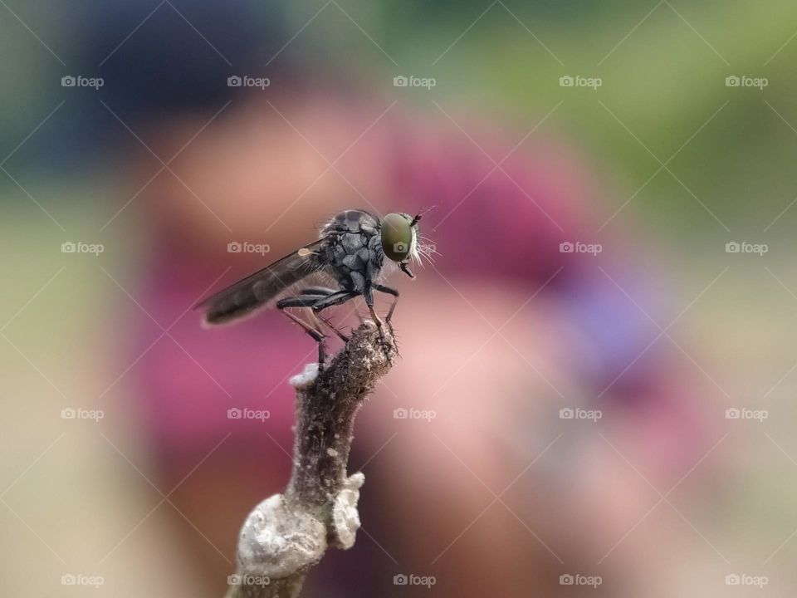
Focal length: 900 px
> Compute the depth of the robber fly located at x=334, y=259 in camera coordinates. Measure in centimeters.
around 4.7 cm
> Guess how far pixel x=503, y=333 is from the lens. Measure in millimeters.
around 65 mm
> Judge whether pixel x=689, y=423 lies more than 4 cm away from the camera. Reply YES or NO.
YES
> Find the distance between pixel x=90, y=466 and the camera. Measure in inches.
around 2.4 in
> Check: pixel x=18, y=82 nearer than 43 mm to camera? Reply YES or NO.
NO
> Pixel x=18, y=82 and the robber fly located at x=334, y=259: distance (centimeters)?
around 3.2 cm
